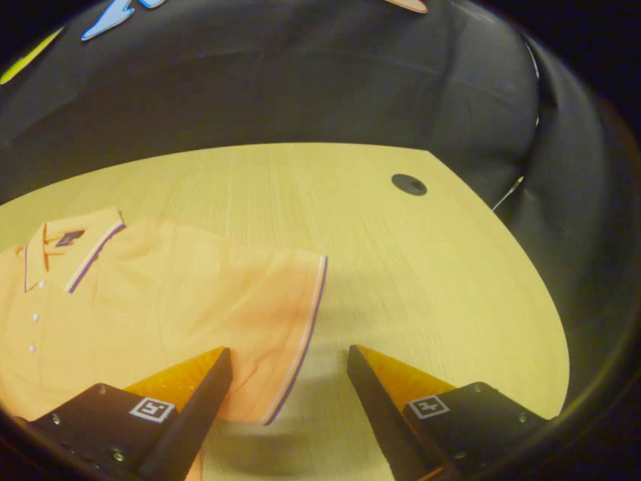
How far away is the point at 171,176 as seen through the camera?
11.18 inches

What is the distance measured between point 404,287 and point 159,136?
43.8 centimetres

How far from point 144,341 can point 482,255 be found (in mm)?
330

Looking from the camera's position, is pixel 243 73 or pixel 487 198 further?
pixel 487 198

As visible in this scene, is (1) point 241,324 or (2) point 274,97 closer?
(1) point 241,324

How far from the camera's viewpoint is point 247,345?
0.449ft

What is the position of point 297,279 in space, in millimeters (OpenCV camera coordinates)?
(-18, 34, 182)

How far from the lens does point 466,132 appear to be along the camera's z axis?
0.38 m

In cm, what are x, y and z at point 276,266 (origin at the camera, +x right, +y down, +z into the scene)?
(-3.5, 2.4, 18.8)

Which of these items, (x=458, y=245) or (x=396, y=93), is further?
(x=396, y=93)

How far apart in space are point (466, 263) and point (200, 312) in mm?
249

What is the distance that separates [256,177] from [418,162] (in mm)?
283

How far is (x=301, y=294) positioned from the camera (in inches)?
6.78

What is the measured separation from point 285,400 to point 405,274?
14.6cm

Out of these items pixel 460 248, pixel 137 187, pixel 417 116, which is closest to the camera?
pixel 460 248

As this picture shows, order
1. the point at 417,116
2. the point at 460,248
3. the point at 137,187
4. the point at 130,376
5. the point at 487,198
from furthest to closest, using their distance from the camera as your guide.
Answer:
1. the point at 487,198
2. the point at 417,116
3. the point at 137,187
4. the point at 460,248
5. the point at 130,376

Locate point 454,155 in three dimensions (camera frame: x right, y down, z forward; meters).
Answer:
(0.295, -0.207, 0.429)

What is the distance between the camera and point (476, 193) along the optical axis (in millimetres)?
478

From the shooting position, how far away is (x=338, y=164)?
1.101 feet

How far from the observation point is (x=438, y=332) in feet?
0.51

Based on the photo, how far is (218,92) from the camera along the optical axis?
0.919 feet

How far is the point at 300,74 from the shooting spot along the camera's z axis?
0.947 feet

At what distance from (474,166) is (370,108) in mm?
278
